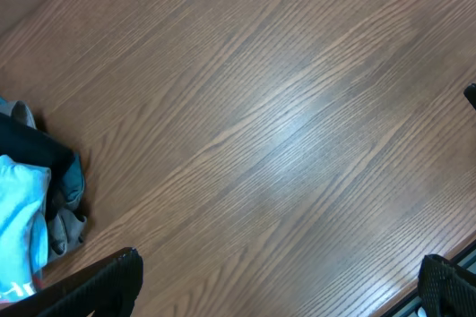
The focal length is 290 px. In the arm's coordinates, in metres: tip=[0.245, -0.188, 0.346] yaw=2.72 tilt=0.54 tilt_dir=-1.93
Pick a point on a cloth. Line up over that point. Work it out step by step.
Cloth: pixel (21, 179)
Spot straight below the gripper: (290, 203)
Offset right in the picture ≈ -0.308 m
Offset up in the picture ≈ 0.030 m
Picture right, in the arm's axes = (cos(yaw), sin(yaw)) = (cos(2.72), sin(2.72)) = (-0.912, 0.409)
Picture up, in the arm's axes = (-sin(yaw), cos(yaw)) = (-0.409, -0.912)
Move = offset right * picture right + offset up * picture up = -0.308 * (-0.912, 0.409) + 0.030 * (-0.409, -0.912) = (0.269, -0.153) m
New position = tip + move = (0.245, -0.188) + (0.269, -0.153) = (0.514, -0.341) m
Distance to move = sqrt(0.269^2 + (-0.153)^2) = 0.309 m
Lined up before moving (within 0.02 m)? 0.309 >= 0.02, so no
